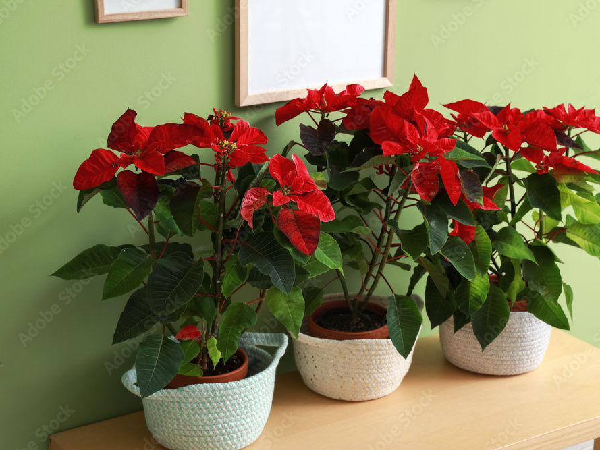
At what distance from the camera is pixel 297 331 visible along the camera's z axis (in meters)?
1.07

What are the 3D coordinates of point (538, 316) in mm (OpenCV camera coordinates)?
(456, 174, 1283)

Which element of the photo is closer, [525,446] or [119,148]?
[119,148]

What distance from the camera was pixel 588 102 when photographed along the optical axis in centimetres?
168

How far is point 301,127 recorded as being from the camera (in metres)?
1.18

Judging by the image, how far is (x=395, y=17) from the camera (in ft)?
4.43

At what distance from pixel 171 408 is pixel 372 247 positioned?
50cm

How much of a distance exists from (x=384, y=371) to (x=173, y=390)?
1.32 ft

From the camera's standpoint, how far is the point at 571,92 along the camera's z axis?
1.64 m

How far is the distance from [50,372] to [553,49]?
1.30 m

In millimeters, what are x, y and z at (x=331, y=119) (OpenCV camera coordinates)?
(62, -212, 1356)

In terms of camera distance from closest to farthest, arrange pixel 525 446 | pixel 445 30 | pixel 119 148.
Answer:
1. pixel 119 148
2. pixel 525 446
3. pixel 445 30

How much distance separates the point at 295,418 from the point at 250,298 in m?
0.25

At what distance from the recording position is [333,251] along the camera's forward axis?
103cm

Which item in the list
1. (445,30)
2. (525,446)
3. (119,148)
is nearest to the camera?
(119,148)

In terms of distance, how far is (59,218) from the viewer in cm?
114

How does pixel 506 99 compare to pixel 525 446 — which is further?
pixel 506 99

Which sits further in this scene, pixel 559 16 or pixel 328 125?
pixel 559 16

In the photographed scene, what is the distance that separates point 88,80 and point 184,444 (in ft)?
2.01

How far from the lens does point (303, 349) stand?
1269 millimetres

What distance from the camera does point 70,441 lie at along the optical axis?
46.3 inches

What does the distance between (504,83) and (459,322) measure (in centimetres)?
60

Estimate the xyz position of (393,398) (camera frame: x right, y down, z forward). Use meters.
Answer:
(0.18, 0.33, 1.30)
